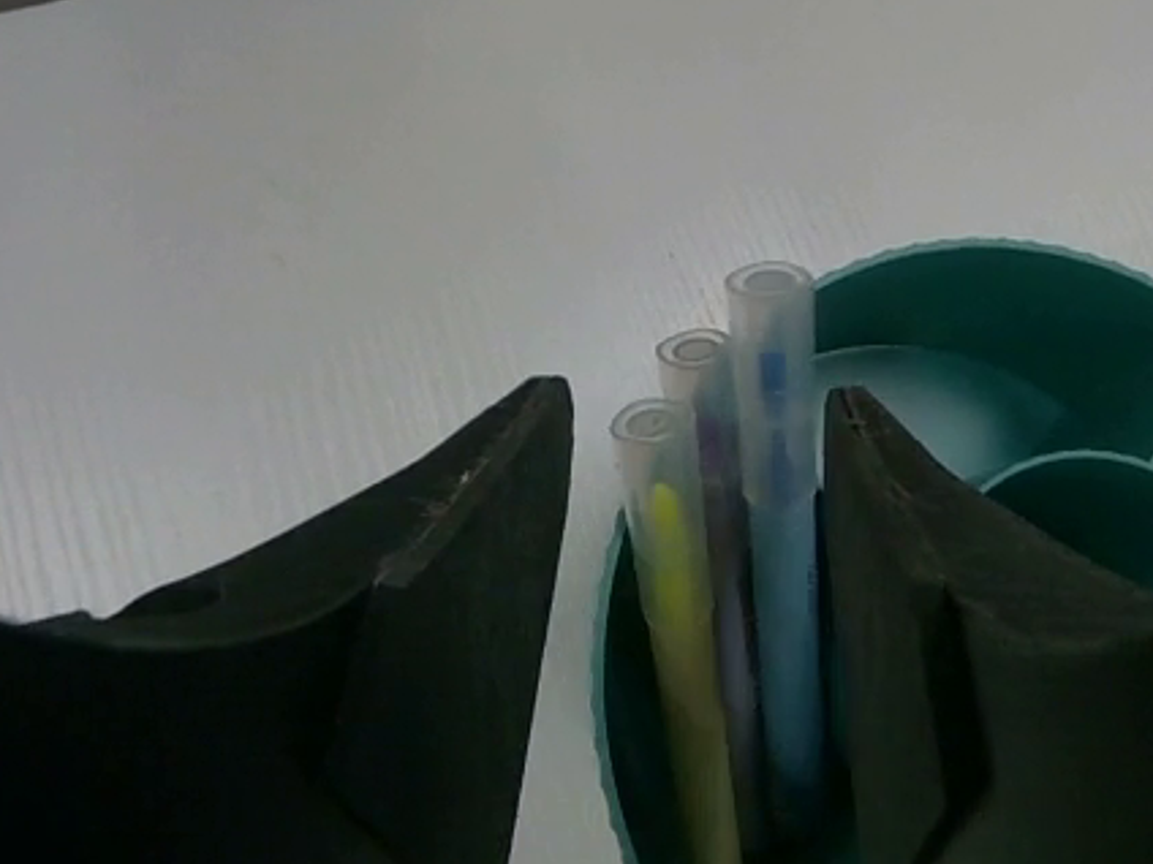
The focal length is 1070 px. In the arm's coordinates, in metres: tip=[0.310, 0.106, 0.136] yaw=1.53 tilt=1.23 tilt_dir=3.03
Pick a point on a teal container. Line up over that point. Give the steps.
Teal container: at (1108, 408)
Where the gripper would land: (609, 514)
Offset right in the image: about 0.106 m
Offset up in the image: about 0.020 m
Image right, in the arm's axes = (cos(yaw), sin(yaw)) = (cos(1.53), sin(1.53)) = (0.041, 0.999)
Image up, in the arm's axes = (-sin(yaw), cos(yaw)) = (-0.999, 0.041)
Move = offset right * image right + offset up * image up = 0.106 * (0.041, 0.999) + 0.020 * (-0.999, 0.041) = (-0.016, 0.107) m
Goal = tip + move = (0.310, 0.106) + (-0.016, 0.107) = (0.294, 0.213) m
Distance to move = sqrt((-0.016)^2 + 0.107^2) = 0.108 m
Lined up to begin with (within 0.02 m)? 0.108 >= 0.02, so no
